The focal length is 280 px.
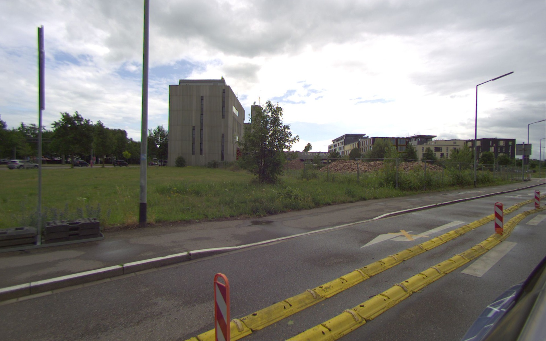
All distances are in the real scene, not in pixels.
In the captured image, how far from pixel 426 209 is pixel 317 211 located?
429 centimetres

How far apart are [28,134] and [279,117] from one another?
287 ft

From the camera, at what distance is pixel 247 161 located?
18223 millimetres

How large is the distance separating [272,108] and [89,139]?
5031 cm

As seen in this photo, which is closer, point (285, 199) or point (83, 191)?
point (285, 199)

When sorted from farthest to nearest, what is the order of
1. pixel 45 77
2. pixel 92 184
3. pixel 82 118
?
pixel 82 118 > pixel 92 184 > pixel 45 77

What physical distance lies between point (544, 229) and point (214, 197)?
9.76 m

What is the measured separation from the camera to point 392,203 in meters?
11.6

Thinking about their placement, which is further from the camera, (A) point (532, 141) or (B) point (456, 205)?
(A) point (532, 141)

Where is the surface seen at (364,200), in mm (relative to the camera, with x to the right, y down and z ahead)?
(4121, 1390, 12239)

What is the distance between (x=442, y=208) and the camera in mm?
10810

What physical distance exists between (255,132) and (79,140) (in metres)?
49.8

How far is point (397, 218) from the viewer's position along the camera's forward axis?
8650 millimetres

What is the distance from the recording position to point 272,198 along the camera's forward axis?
32.4 feet

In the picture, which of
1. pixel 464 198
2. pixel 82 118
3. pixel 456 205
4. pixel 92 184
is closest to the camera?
pixel 456 205

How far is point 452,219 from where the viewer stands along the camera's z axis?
8.47 metres

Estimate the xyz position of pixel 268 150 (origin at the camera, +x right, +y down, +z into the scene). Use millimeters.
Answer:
(-75, -1042, 18157)

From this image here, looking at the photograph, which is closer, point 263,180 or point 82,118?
point 263,180

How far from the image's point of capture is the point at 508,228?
6.93 meters

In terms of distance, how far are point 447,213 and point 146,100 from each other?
9911 millimetres

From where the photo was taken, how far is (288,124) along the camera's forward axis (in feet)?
60.2

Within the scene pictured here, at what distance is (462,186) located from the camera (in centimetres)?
2180

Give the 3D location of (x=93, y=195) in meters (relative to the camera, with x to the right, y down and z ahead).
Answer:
(-7.39, 1.13, 11.86)
